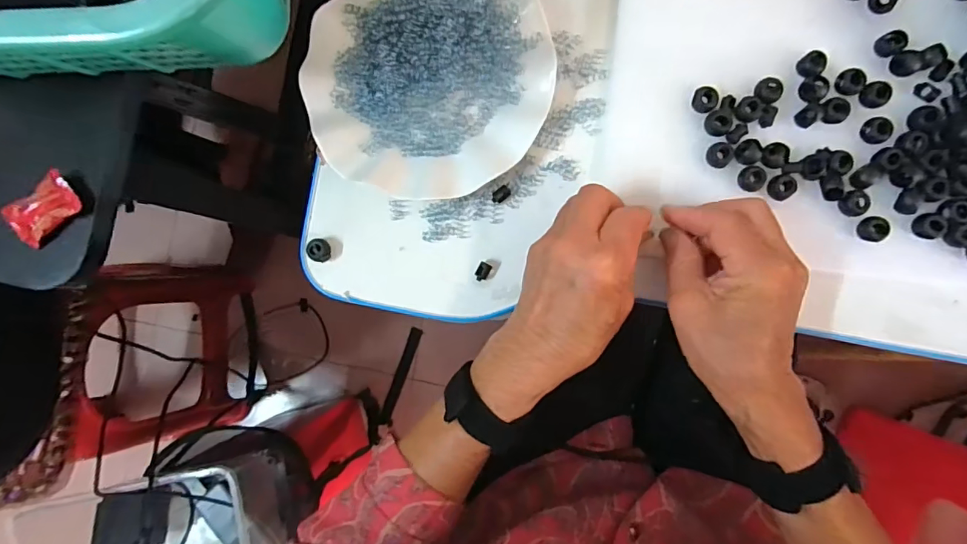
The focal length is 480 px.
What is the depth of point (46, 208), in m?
0.282
